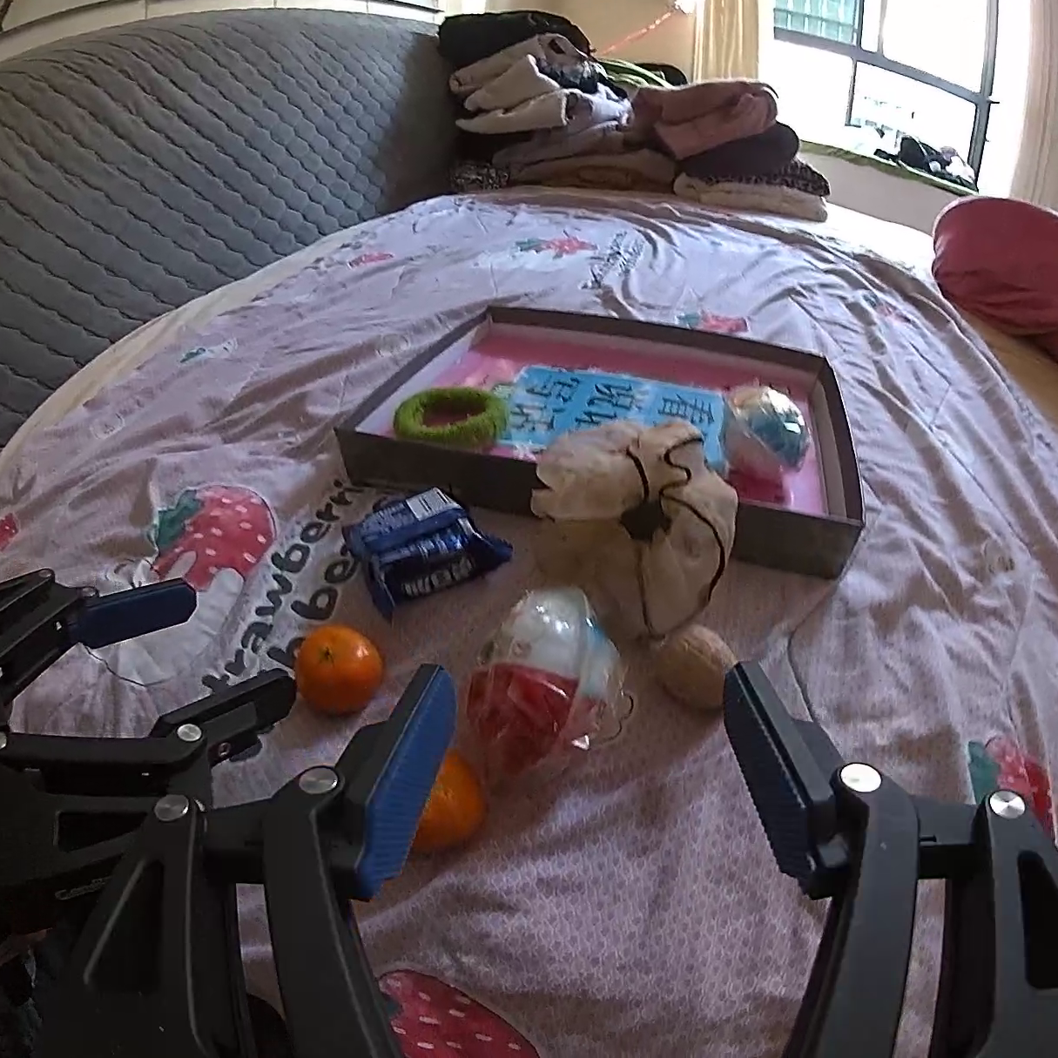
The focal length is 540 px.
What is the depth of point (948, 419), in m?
0.394
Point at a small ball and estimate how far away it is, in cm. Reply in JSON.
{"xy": [769, 432], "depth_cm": 26.9}
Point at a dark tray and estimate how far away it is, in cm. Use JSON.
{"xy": [838, 449], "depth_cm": 31.6}
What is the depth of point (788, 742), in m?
0.088
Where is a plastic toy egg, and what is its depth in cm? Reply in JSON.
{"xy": [547, 680], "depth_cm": 16.4}
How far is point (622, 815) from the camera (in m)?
0.174
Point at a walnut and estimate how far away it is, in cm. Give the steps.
Pixel: (695, 667)
Opposite edges: (677, 701), (702, 625)
Span in pixels = sqrt((702 - 677)^2 + (701 - 625)^2) = 80 px
True span: about 3.1 cm
Depth = focal length * true span / span in pixels = 540 * 3.1 / 80 = 20.9 cm
